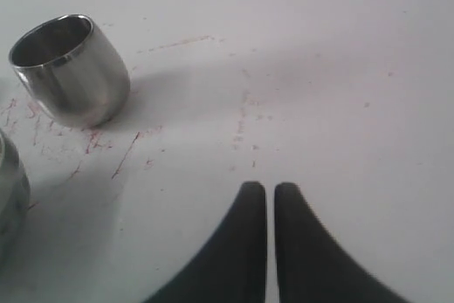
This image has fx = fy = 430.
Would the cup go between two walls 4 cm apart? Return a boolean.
False

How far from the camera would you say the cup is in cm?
33.1 cm.

